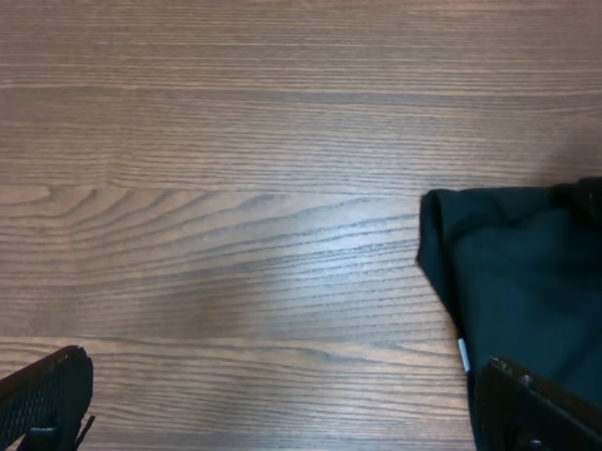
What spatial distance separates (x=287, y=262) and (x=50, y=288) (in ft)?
0.64

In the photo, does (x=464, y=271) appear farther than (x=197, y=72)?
No

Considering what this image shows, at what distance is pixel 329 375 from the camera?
12.80 inches

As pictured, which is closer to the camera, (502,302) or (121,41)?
(502,302)

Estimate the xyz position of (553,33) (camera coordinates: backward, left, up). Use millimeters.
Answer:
(-377, -231, 176)

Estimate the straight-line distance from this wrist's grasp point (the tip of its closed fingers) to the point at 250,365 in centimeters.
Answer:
24.3

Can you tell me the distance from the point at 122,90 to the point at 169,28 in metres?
0.07

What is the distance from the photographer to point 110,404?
313 mm

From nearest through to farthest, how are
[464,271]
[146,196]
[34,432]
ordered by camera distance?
[34,432] < [464,271] < [146,196]

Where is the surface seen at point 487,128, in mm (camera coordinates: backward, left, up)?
(-361, -163, 85)

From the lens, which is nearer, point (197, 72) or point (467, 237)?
point (467, 237)

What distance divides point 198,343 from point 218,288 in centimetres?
4.6

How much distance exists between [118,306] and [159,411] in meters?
0.09

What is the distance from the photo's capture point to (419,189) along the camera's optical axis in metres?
0.35

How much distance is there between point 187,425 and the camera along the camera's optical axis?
1.029 feet

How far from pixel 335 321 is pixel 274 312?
0.165ft

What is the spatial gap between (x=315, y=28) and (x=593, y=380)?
36.8 centimetres

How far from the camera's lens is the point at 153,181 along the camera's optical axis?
33.8cm

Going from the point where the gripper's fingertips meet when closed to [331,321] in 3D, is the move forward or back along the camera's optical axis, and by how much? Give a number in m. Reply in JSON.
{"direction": "forward", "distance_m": 0.236}

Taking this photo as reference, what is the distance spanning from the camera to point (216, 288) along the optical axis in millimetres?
329

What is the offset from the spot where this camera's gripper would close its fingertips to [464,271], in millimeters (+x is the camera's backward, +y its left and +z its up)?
(-215, -127, -1)

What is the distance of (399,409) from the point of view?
325mm

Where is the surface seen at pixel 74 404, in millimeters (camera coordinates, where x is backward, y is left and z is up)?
(-87, 50, -39)

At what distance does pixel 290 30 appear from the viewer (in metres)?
0.36

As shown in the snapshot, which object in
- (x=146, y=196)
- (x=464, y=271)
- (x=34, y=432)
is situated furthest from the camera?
(x=146, y=196)

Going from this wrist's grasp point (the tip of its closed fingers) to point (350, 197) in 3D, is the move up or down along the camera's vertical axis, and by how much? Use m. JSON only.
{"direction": "up", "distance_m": 0.058}

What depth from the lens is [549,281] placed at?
323mm
